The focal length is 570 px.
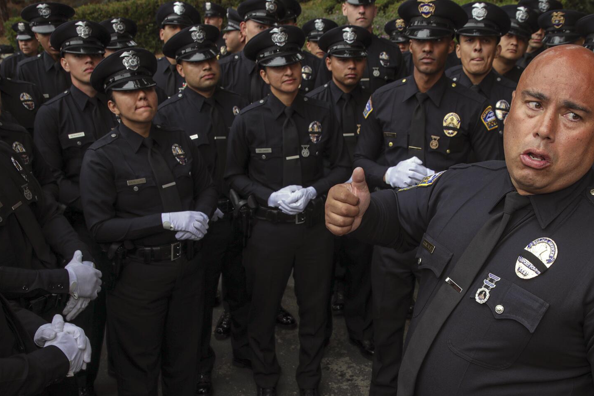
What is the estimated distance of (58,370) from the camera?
92.7 inches

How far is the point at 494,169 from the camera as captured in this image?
2.15 m

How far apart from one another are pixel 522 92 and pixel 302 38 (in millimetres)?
2873

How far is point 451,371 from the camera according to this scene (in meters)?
1.91

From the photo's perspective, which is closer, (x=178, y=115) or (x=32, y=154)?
(x=32, y=154)

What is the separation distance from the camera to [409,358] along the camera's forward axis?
2.05 m

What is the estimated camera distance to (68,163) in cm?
459

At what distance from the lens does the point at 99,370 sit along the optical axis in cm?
465

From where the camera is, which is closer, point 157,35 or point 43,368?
point 43,368

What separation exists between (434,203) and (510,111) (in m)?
0.47

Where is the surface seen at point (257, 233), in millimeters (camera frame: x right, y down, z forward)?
(-281, 255, 4056)

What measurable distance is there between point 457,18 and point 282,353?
3014 millimetres

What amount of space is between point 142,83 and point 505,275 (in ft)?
8.19

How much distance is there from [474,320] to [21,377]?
171 cm

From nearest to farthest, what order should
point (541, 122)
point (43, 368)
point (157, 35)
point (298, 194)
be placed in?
point (541, 122) → point (43, 368) → point (298, 194) → point (157, 35)

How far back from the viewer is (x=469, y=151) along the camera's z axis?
409 centimetres

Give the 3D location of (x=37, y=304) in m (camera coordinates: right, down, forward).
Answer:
(-1.37, 0.56, 3.05)

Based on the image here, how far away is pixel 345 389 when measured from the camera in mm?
4304

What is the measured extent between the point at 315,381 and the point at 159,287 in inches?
55.2

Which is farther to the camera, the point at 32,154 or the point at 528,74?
the point at 32,154

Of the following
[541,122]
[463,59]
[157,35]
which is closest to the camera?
[541,122]

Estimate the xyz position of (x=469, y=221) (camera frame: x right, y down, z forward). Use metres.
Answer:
(0.62, 0.09, 2.02)

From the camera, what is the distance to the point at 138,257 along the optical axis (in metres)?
3.42
